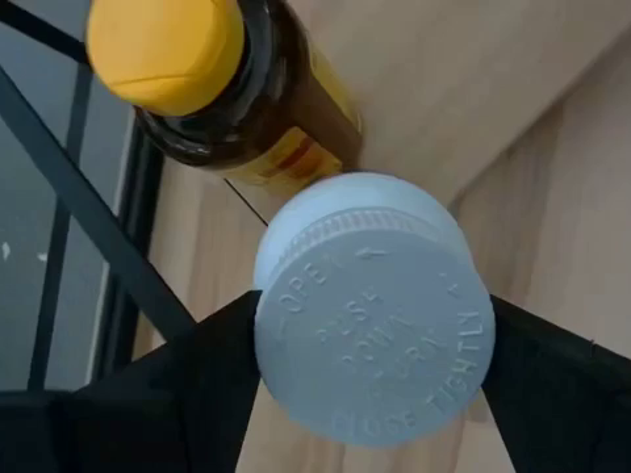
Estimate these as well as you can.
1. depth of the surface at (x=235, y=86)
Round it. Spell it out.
six inches
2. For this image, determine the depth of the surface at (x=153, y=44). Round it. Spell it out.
five inches
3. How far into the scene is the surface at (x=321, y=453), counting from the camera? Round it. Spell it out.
eleven inches
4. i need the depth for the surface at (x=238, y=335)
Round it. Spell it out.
three inches
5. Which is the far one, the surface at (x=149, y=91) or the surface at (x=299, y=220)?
the surface at (x=149, y=91)
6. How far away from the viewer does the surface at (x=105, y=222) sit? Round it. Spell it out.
five inches
